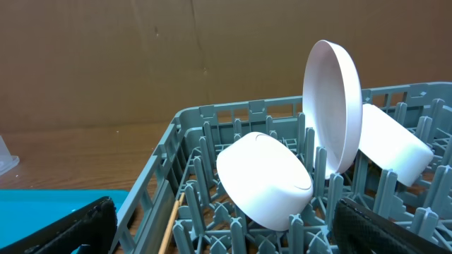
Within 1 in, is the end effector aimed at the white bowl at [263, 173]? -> no
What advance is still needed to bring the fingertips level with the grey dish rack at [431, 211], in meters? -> around 0.07 m
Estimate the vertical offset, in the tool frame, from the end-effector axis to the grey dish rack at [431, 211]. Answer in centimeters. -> down: 7 cm
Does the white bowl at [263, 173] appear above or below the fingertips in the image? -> above
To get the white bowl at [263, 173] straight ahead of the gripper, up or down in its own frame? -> down
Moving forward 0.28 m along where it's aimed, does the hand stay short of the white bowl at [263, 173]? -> no
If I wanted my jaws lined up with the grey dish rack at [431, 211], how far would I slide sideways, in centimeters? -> right: 17 cm
